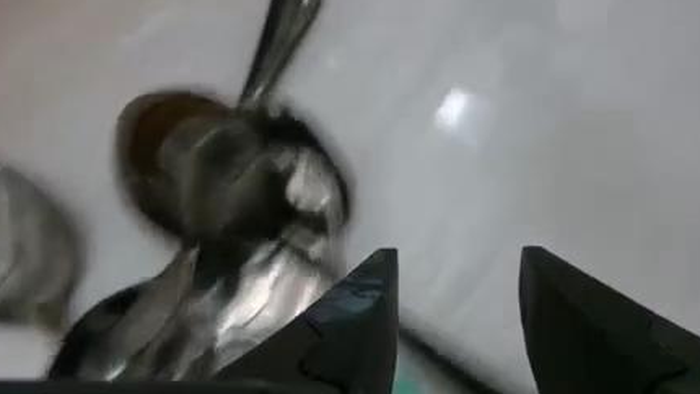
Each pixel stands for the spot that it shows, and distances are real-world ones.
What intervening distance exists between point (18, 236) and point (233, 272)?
0.216ft

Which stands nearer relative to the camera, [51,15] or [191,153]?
[191,153]

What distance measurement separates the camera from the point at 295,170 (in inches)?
6.58

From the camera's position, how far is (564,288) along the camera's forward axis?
0.262ft

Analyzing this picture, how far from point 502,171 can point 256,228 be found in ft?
0.27

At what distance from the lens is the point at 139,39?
0.668 ft

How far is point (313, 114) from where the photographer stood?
0.619ft

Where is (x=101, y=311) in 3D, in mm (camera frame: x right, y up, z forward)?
(-72, -34, 163)

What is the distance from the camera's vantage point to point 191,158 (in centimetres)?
17.3

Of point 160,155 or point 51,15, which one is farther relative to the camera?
point 51,15

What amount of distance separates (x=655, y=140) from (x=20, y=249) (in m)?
0.21

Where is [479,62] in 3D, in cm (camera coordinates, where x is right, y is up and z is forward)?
(4.9, 5.0, 19.2)

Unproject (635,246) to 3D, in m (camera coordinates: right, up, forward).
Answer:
(0.095, -0.017, 0.166)

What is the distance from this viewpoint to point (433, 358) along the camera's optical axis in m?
0.16

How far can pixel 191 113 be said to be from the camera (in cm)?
18.3

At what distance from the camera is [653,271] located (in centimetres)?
16.3

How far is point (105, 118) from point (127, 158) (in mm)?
20

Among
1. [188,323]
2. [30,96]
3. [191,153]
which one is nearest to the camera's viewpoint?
[188,323]

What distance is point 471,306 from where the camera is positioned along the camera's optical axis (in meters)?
0.16

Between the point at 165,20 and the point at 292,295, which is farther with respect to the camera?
the point at 165,20

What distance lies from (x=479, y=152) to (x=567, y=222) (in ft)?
0.12

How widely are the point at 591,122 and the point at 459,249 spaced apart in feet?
0.23

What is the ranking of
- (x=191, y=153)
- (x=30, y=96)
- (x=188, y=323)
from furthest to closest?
(x=30, y=96), (x=191, y=153), (x=188, y=323)
